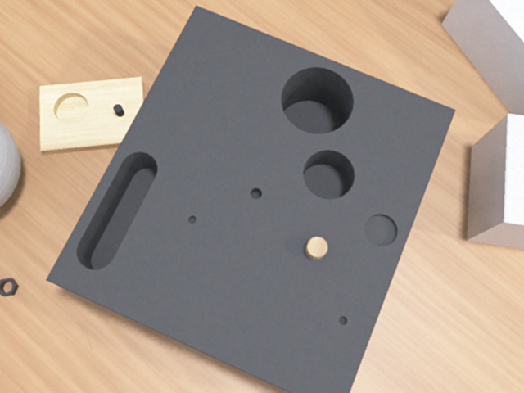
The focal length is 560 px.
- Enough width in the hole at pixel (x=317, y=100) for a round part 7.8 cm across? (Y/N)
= N
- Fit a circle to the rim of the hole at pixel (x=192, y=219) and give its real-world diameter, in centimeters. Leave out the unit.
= 0.4
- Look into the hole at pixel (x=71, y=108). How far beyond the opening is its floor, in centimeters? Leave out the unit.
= 0.6
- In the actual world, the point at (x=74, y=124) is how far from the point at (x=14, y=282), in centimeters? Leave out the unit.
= 10.1
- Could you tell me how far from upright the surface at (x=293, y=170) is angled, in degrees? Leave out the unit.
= 90
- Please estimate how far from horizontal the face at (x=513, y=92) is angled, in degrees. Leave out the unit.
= 90
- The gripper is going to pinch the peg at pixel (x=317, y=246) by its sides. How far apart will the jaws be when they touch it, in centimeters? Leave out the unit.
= 1.0
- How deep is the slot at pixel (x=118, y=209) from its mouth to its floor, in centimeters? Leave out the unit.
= 2.7
